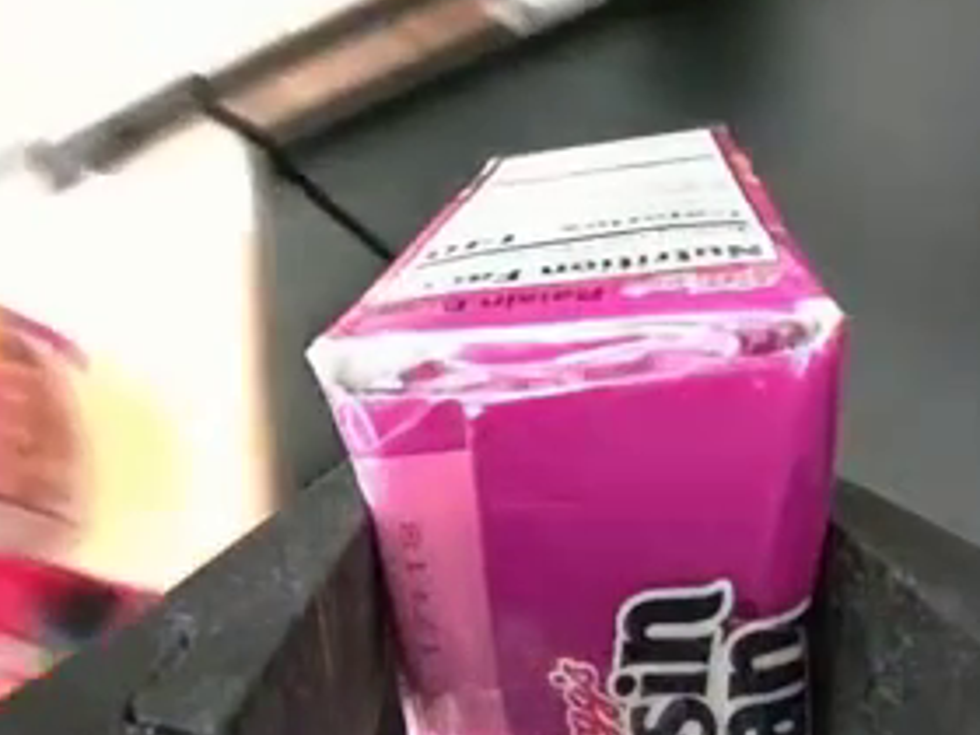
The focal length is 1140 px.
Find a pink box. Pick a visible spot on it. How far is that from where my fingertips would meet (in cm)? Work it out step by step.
Where the fingertips would meet: at (587, 509), depth ≈ 11.0 cm
Pink box: at (617, 544), depth ≈ 8.6 cm
Ahead = object depth - fingertip depth = 8.6 - 11.0 = -2.4 cm
Right of the fingertips ≈ 0.0 cm
Down from the fingertips ≈ -0.1 cm
Straight-line distance = √(ahead² + right² + down²) = √((-2.4)² + 0.0² + (-0.1)²) = 2.4 cm
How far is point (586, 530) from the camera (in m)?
0.086
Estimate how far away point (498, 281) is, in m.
0.096
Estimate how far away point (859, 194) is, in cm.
46.8
